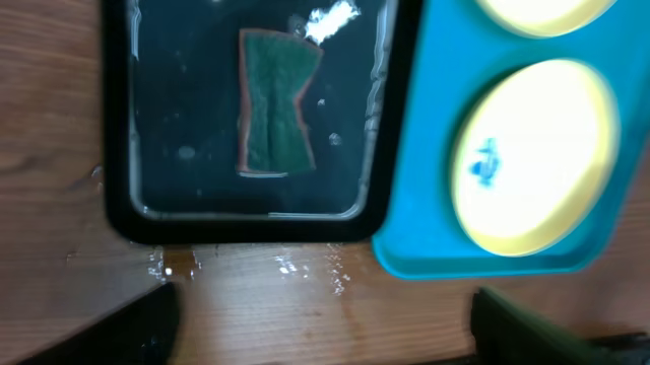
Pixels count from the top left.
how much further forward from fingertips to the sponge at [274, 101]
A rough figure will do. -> The sponge at [274, 101]: 16 centimetres.
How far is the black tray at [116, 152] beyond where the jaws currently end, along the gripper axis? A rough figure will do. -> Approximately 13 centimetres.
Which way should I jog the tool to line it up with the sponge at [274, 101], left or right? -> Left.
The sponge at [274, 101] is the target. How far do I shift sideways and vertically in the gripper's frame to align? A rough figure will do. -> Move the gripper 4 centimetres left and 2 centimetres up.
